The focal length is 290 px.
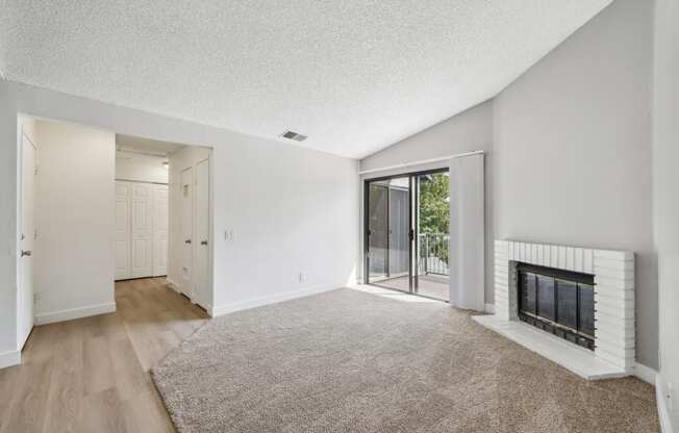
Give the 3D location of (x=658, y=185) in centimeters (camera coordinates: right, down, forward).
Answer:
(220, -21, 200)

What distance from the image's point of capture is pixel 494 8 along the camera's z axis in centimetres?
226

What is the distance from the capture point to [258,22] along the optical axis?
82.8 inches

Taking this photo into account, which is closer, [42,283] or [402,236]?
[42,283]

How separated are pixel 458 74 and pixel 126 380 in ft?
13.4

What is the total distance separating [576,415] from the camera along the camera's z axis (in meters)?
1.80

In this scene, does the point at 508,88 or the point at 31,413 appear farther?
the point at 508,88

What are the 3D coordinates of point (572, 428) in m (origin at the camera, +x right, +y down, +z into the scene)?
(1.34, 1.22, 1.68)

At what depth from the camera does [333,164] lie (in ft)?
17.0

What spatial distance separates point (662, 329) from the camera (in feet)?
6.06

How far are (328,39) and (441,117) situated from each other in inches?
91.7

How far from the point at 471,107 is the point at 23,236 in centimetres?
515

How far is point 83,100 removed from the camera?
2.78 meters

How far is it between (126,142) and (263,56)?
3.37 m

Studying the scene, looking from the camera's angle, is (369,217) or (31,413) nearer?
(31,413)

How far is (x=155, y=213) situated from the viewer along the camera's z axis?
6289 mm

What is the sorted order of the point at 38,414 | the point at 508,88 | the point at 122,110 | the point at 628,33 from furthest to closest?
the point at 508,88 > the point at 122,110 > the point at 628,33 > the point at 38,414

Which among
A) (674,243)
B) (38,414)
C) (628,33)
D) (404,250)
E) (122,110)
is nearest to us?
(674,243)

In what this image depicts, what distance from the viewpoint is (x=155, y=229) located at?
6297 mm

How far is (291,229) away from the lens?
4512 mm

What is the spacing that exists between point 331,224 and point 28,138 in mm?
3817

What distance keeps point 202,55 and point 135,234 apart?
16.7 feet

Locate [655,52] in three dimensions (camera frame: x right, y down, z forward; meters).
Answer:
(2.28, -1.18, 2.10)
